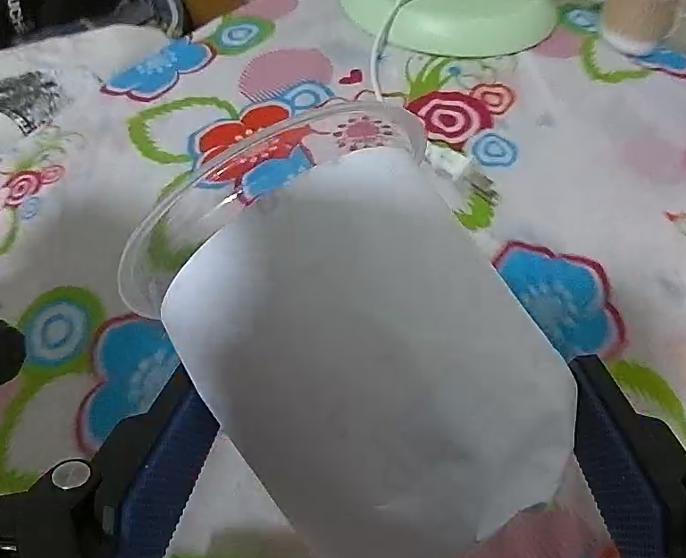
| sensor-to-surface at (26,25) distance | 71 centimeters |
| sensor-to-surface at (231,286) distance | 9 centimeters |
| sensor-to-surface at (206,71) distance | 35 centimeters |
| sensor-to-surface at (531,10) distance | 36 centimeters |
